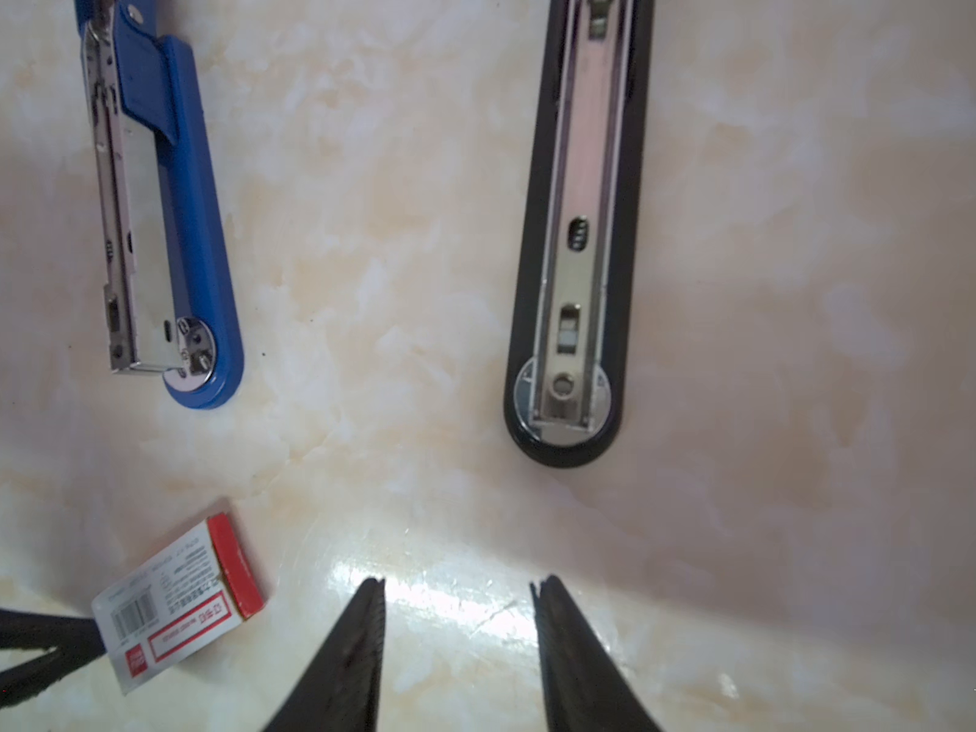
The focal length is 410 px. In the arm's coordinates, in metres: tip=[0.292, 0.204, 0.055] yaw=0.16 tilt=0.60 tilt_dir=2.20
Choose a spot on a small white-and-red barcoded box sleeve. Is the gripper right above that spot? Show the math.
Small white-and-red barcoded box sleeve: at (190, 593)
Going straight down, the gripper lands at: (494, 533)
Error right in the picture ≈ -0.121 m
Error up in the picture ≈ -0.029 m
Picture right, in the arm's axes = (cos(yaw), sin(yaw)) = (cos(0.16), sin(0.16)) = (0.987, 0.159)
Picture up, in the arm's axes = (-sin(yaw), cos(yaw)) = (-0.159, 0.987)
Move = error right × picture right + error up × picture up = -0.121 × (0.987, 0.159) + (-0.029) × (-0.159, 0.987) = (-0.115, -0.048) m
New position = tip + move = (0.292, 0.204) + (-0.115, -0.048) = (0.177, 0.156) m
Length of the move = √((-0.115)² + (-0.048)²) = 0.125 m
Lined up (within 0.02 m)? 0.125 ≥ 0.02, so no
